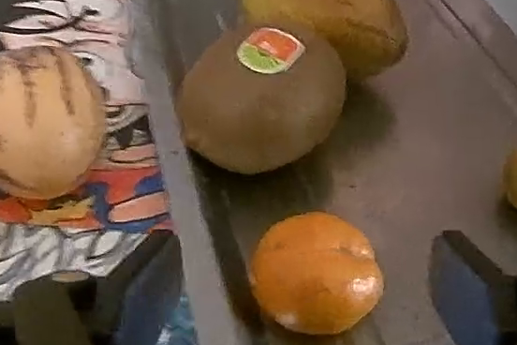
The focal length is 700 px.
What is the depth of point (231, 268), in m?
0.210
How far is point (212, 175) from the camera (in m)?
0.244
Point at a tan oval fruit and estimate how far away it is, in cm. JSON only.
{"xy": [326, 12], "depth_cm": 27.3}
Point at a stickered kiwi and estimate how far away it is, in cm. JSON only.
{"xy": [263, 97], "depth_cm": 22.8}
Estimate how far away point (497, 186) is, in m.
0.257
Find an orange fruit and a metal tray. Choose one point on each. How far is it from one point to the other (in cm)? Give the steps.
Orange fruit: at (317, 272), depth: about 18.7 cm
Metal tray: at (497, 26), depth: about 34.6 cm
Offset in the image plane: about 12.3 cm
Depth offset = 34.6 - 18.7 = 15.9 cm
Total distance = sqrt(offset in the image plane^2 + depth offset^2) = sqrt(12.3^2 + 15.9^2) = 20.1 cm
